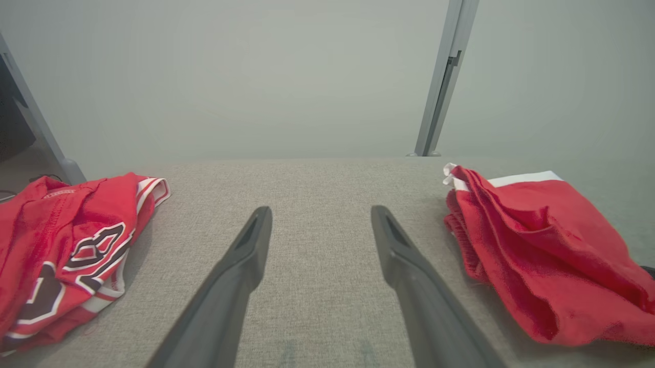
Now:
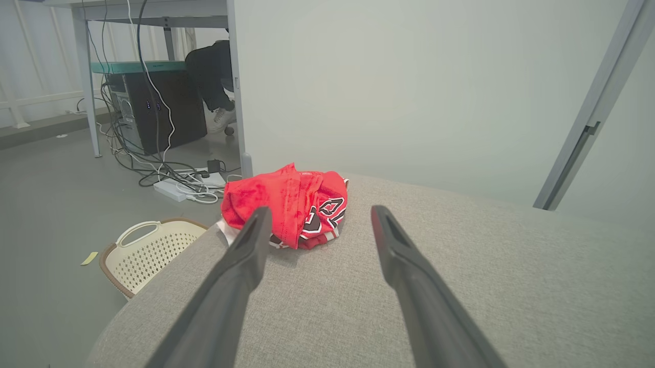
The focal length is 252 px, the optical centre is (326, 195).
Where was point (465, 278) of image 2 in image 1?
[325, 308]
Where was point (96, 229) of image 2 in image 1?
out of view
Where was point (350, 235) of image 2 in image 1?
[148, 283]
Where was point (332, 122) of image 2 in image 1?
[172, 95]
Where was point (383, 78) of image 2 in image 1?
[217, 24]
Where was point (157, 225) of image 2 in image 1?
out of view
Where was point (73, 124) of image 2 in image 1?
out of view
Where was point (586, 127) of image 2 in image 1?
[449, 58]
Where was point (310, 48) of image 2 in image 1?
out of view
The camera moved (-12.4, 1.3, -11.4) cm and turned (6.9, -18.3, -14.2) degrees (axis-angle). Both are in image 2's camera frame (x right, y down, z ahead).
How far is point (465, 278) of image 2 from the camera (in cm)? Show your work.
Same point in image 1: (325, 308)
Lens distortion: small
Without the rotation = (325, 308) rotated by (-6.9, 18.3, 14.2) degrees = (375, 358)
Disparity in x = 375 - 465 = -90 px
Pixels from centre = 375 - 326 = 49 px
Depth = (focal length * move right - pixels from centre * move ahead) / disparity = (252 * (-12.4) - 49 * (-11.4)) / (-90) = (-3124.8 - (-558.6)) / (-90) = -2566.2 / (-90) = 28.5 cm
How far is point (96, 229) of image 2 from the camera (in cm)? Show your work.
Same point in image 1: out of view, so can't triangulate
Depth ~ 91.9 cm
